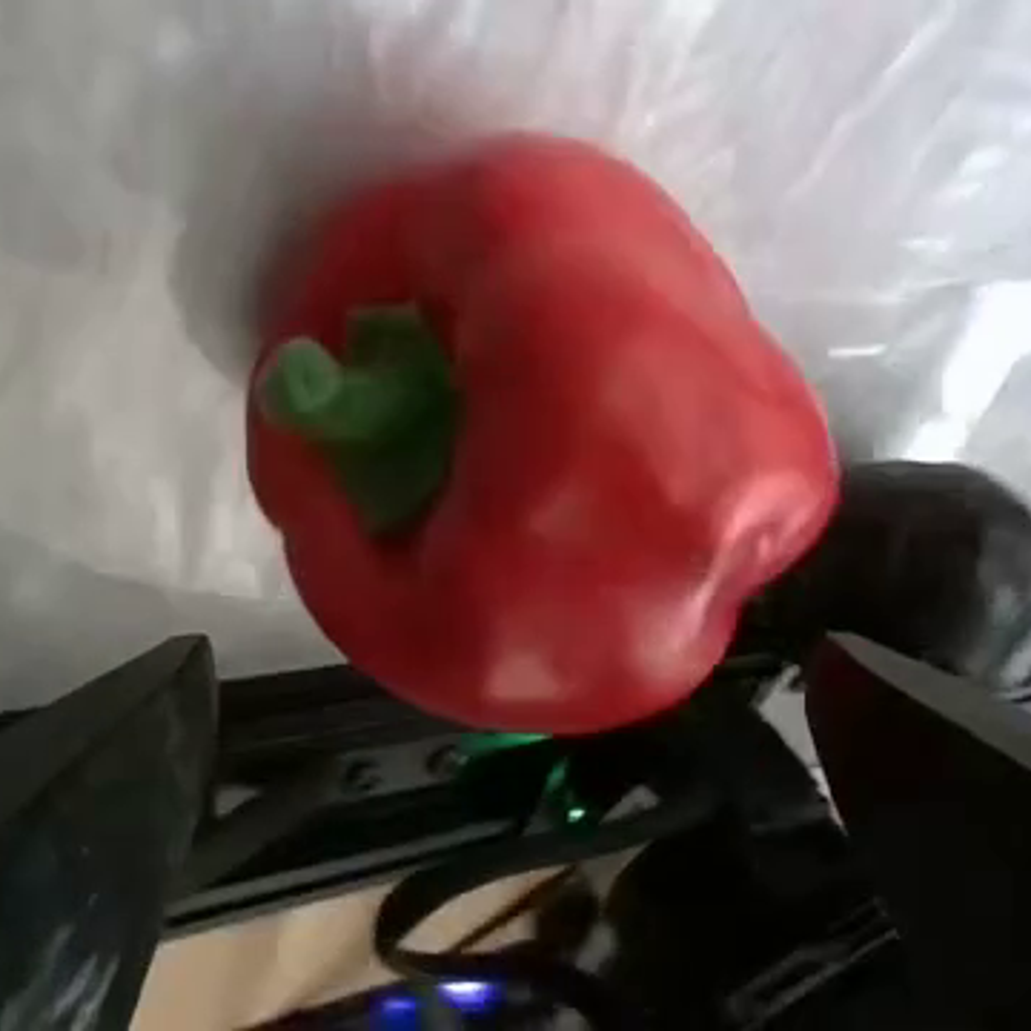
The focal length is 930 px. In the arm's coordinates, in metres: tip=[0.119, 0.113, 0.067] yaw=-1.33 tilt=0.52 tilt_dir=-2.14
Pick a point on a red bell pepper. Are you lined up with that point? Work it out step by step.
Red bell pepper: pixel (534, 431)
Going straight down, the gripper lands at: (445, 554)
Error right in the image ≈ 0.013 m
Error up in the image ≈ 0.018 m
Image right, in the arm's axes = (cos(yaw), sin(yaw)) = (cos(-1.33), sin(-1.33)) = (0.238, -0.971)
Image up, in the arm's axes = (-sin(yaw), cos(yaw)) = (0.971, 0.238)
Move = error right × image right + error up × image up = 0.013 × (0.238, -0.971) + 0.018 × (0.971, 0.238) = (0.021, -0.008) m
Goal = tip + move = (0.119, 0.113) + (0.021, -0.008) = (0.140, 0.105) m
Distance to move = √(0.021² + (-0.008)²) = 0.022 m
Lined up (within 0.02 m)? 0.022 ≥ 0.02, so no
